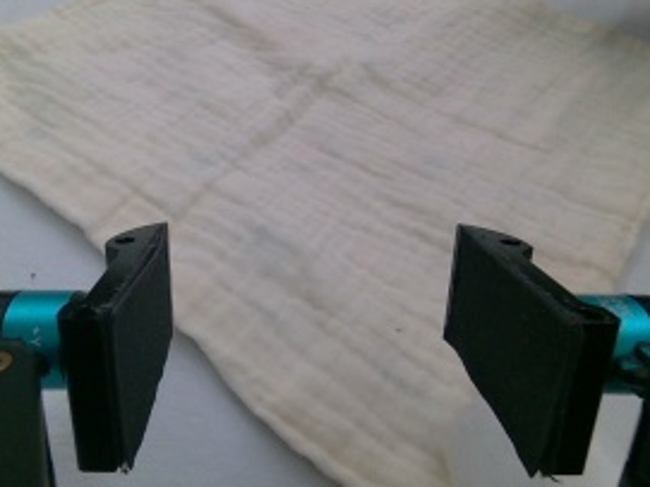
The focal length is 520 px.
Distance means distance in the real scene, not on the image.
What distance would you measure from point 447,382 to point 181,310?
0.082m

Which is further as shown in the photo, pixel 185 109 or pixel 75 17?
pixel 75 17

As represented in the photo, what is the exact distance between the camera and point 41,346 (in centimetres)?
7.1

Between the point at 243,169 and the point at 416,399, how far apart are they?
0.109 m

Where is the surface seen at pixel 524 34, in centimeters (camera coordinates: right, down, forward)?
(11.4, -12.1, 31.4)

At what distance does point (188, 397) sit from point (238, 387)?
0.56 inches

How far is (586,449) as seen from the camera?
78mm

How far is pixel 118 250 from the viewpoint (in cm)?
8.6

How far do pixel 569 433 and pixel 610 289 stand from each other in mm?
130

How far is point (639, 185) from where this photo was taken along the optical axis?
0.761 feet

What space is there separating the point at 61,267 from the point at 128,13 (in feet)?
0.602

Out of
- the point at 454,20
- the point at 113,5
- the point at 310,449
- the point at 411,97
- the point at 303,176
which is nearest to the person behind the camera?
the point at 310,449

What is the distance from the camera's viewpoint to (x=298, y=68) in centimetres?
26.1

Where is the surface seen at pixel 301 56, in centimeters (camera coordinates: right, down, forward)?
(-1.3, -9.8, 27.0)

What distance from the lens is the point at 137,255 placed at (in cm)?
8.4

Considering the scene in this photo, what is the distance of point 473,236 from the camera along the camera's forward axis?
0.330 ft

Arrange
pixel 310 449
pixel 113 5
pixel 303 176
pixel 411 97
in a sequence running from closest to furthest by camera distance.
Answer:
pixel 310 449 → pixel 303 176 → pixel 411 97 → pixel 113 5

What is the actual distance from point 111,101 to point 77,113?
0.054 feet

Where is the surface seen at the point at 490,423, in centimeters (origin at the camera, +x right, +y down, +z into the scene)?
(4.5, 5.0, 15.1)

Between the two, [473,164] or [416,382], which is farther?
[473,164]

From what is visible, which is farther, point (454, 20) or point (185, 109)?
point (454, 20)

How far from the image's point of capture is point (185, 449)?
13.1 centimetres

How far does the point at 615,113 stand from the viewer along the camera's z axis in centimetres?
26.7
